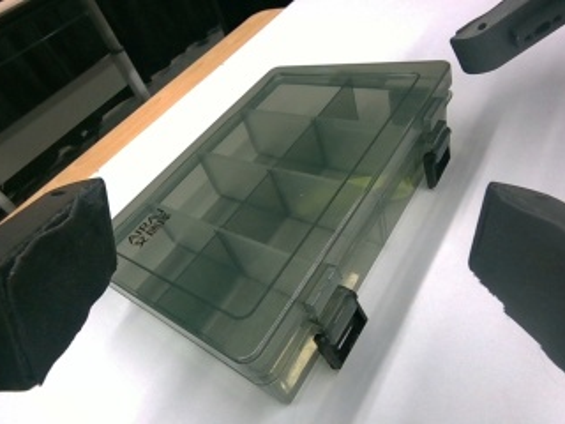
closer one (point (387, 394), the box near (271, 204)) = point (387, 394)
estimated depth of point (90, 122) (inches) = 78.4
point (30, 280) → the box near (271, 204) length (inches) = 6.5
point (428, 310)/point (112, 170) closer to camera = point (428, 310)
range to point (198, 32) (inches) = 85.0
spatial distance point (428, 310) to point (112, 170) (inches) = 11.8
farther from viewpoint point (346, 165) vs point (30, 280) = point (346, 165)
